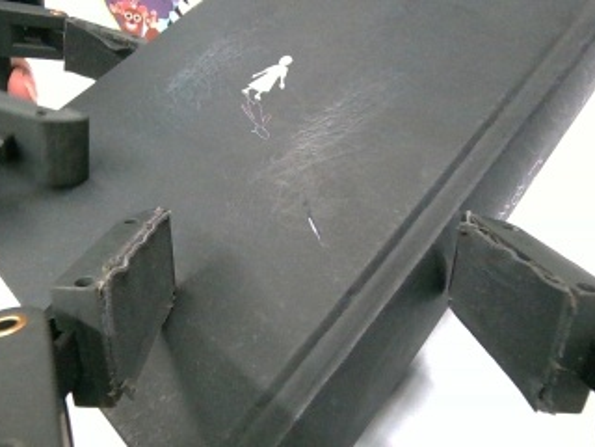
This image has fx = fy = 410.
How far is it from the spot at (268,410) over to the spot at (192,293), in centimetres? approx. 3.2 centimetres
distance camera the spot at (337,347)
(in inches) approx. 3.3 inches
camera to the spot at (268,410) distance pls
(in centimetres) approx. 7.9 centimetres
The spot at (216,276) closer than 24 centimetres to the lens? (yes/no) yes
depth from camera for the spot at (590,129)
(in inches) approx. 6.8 inches
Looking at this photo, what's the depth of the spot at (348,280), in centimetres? approx. 9.1 centimetres
